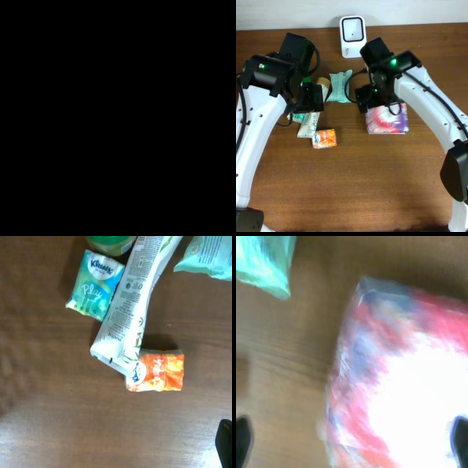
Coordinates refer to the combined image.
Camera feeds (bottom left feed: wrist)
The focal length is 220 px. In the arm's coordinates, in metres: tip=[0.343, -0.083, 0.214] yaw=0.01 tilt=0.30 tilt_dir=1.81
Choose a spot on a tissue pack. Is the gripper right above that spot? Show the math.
Tissue pack: pixel (93, 287)
Where the gripper would land: (117, 358)
Offset right in the picture ~ -0.031 m
Offset up in the picture ~ 0.085 m
Picture right, in the arm's axes = (cos(yaw), sin(yaw)) = (cos(0.01), sin(0.01)) = (1.000, 0.010)
Picture up, in the arm's axes = (-sin(yaw), cos(yaw)) = (-0.010, 1.000)
Move = offset right * picture right + offset up * picture up = -0.031 * (1.000, 0.010) + 0.085 * (-0.010, 1.000) = (-0.032, 0.085) m
New position = tip + move = (0.343, -0.083) + (-0.032, 0.085) = (0.311, 0.002) m
Length of the move = sqrt((-0.032)**2 + 0.085**2) = 0.091 m
Lined up (within 0.02 m)? 0.091 >= 0.02, so no
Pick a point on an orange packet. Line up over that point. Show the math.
Orange packet: pixel (157, 371)
Where the gripper would land: (117, 358)
Offset right in the picture ~ 0.052 m
Offset up in the picture ~ -0.018 m
Picture right, in the arm's axes = (cos(yaw), sin(yaw)) = (cos(0.01), sin(0.01)) = (1.000, 0.010)
Picture up, in the arm's axes = (-sin(yaw), cos(yaw)) = (-0.010, 1.000)
Move = offset right * picture right + offset up * picture up = 0.052 * (1.000, 0.010) + (-0.018) * (-0.010, 1.000) = (0.052, -0.017) m
New position = tip + move = (0.343, -0.083) + (0.052, -0.017) = (0.395, -0.100) m
Length of the move = sqrt(0.052**2 + (-0.017)**2) = 0.055 m
Lined up before the move (within 0.02 m)? 0.055 >= 0.02, so no
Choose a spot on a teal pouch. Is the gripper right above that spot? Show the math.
Teal pouch: pixel (212, 255)
Where the gripper would land: (117, 358)
Offset right in the picture ~ 0.102 m
Offset up in the picture ~ 0.119 m
Picture right, in the arm's axes = (cos(yaw), sin(yaw)) = (cos(0.01), sin(0.01)) = (1.000, 0.010)
Picture up, in the arm's axes = (-sin(yaw), cos(yaw)) = (-0.010, 1.000)
Move = offset right * picture right + offset up * picture up = 0.102 * (1.000, 0.010) + 0.119 * (-0.010, 1.000) = (0.101, 0.120) m
New position = tip + move = (0.343, -0.083) + (0.101, 0.120) = (0.444, 0.037) m
Length of the move = sqrt(0.101**2 + 0.120**2) = 0.157 m
Lined up (within 0.02 m)? 0.157 >= 0.02, so no
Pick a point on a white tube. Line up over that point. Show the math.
White tube: pixel (132, 299)
Where the gripper would land: (117, 358)
Offset right in the picture ~ 0.016 m
Offset up in the picture ~ 0.071 m
Picture right, in the arm's axes = (cos(yaw), sin(yaw)) = (cos(0.01), sin(0.01)) = (1.000, 0.010)
Picture up, in the arm's axes = (-sin(yaw), cos(yaw)) = (-0.010, 1.000)
Move = offset right * picture right + offset up * picture up = 0.016 * (1.000, 0.010) + 0.071 * (-0.010, 1.000) = (0.015, 0.071) m
New position = tip + move = (0.343, -0.083) + (0.015, 0.071) = (0.358, -0.012) m
Length of the move = sqrt(0.015**2 + 0.071**2) = 0.073 m
Lined up before the move (within 0.02 m)? 0.073 >= 0.02, so no
